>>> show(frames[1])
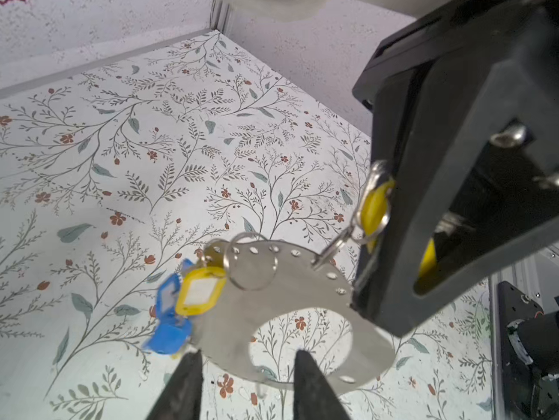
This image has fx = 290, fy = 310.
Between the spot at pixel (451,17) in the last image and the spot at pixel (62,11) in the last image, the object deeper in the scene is the spot at pixel (62,11) in the last image.
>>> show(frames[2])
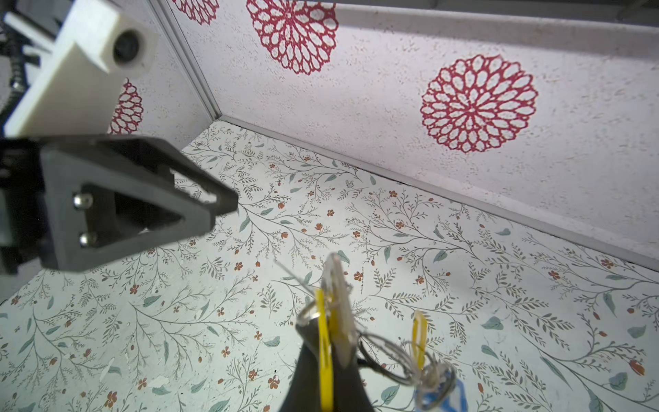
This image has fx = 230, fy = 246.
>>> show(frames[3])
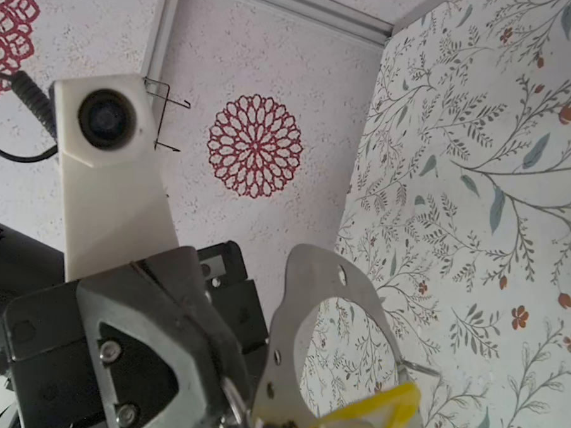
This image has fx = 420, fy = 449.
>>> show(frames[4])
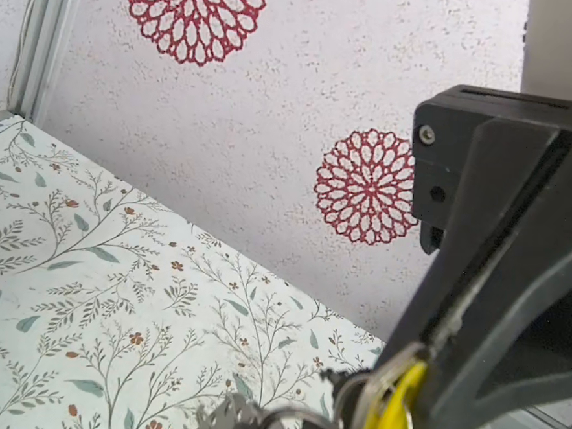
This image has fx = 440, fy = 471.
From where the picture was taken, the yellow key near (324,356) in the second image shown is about 0.071 meters away.
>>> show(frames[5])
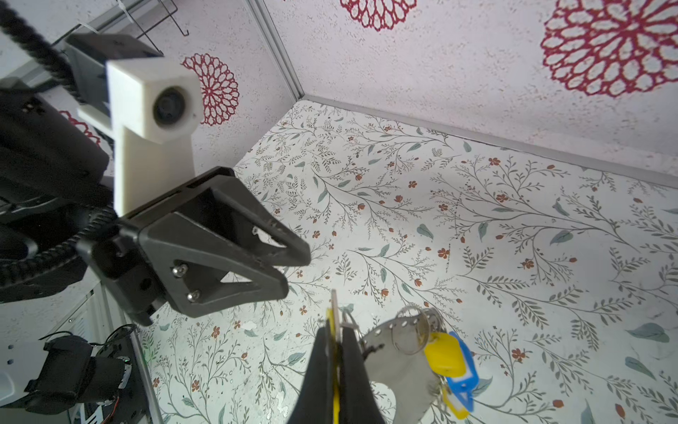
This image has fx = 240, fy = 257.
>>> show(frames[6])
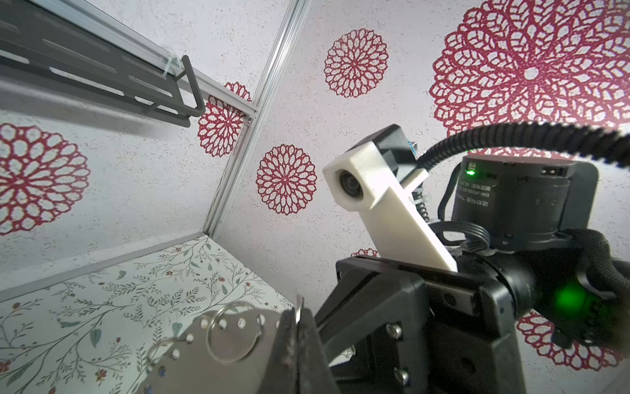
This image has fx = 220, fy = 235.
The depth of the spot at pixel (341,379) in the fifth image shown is 0.071 meters.
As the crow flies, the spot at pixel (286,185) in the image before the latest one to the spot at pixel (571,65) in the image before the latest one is 0.544 meters.
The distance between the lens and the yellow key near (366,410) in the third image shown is 0.131 meters.
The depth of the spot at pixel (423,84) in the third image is 0.562 meters.
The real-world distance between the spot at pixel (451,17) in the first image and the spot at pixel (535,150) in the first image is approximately 0.048 meters.
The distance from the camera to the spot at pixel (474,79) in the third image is 0.463 meters.
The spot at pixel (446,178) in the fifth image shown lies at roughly 0.447 meters from the camera.
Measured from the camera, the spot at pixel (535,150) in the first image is 0.088 meters away.
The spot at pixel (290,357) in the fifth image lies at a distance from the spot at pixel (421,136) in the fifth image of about 0.473 meters.
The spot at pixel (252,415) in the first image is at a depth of 0.266 meters.
